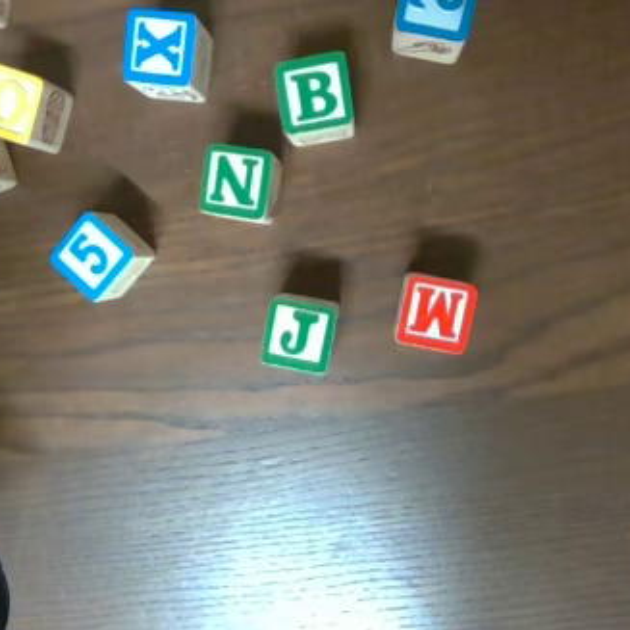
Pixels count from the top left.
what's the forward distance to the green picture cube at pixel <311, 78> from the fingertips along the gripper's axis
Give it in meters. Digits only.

0.210

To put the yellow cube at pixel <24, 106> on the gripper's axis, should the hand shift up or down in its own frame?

up

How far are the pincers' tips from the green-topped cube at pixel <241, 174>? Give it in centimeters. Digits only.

20.6

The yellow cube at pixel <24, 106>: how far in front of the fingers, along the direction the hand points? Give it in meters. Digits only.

0.219

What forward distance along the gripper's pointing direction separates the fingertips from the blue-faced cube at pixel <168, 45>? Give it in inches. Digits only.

8.6

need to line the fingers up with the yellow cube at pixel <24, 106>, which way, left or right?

left

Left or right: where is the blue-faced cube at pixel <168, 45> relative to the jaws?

left

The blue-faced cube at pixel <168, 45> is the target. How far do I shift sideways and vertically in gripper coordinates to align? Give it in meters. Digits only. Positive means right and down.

(-0.058, -0.077)

